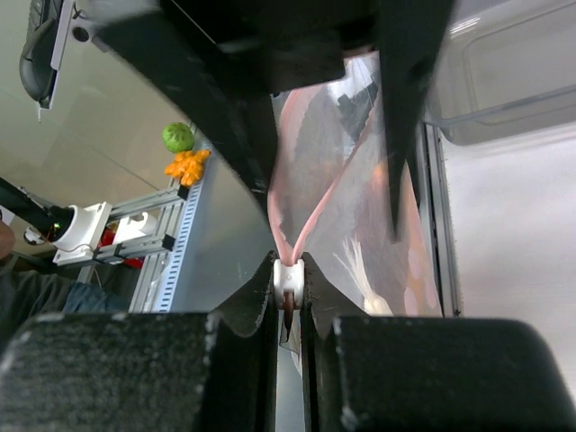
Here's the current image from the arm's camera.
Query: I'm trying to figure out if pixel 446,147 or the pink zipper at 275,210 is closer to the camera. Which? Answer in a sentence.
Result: Of pixel 446,147 and the pink zipper at 275,210, the camera is closer to the pink zipper at 275,210.
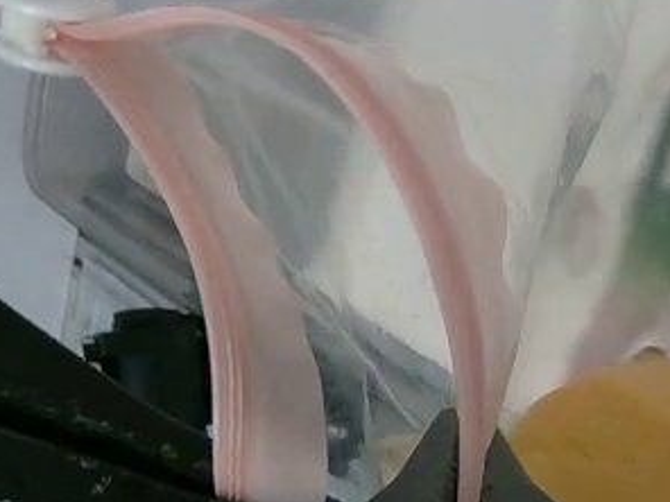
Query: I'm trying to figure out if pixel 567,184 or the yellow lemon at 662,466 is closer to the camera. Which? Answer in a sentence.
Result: Of pixel 567,184 and the yellow lemon at 662,466, the camera is closer to the yellow lemon at 662,466.
